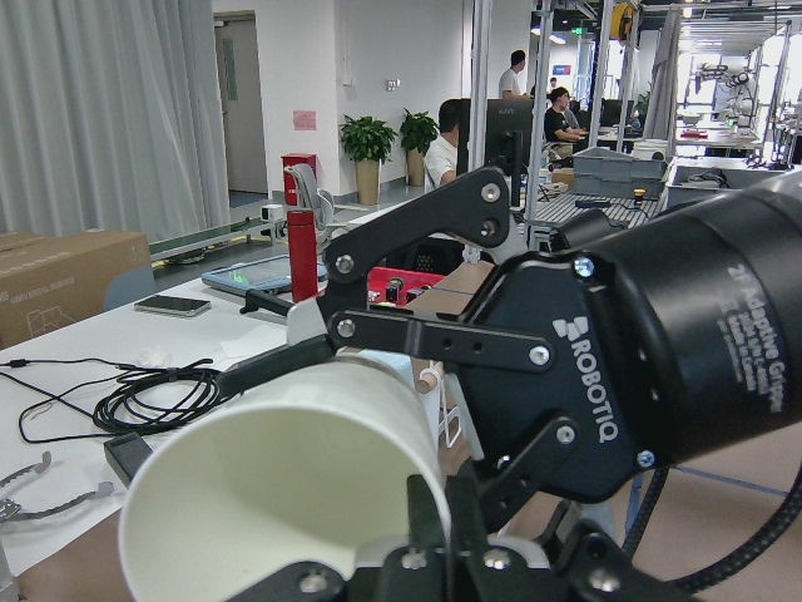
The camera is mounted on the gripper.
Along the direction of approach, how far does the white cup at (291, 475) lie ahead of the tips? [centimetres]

4.6 cm

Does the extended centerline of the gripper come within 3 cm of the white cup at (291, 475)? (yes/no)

No

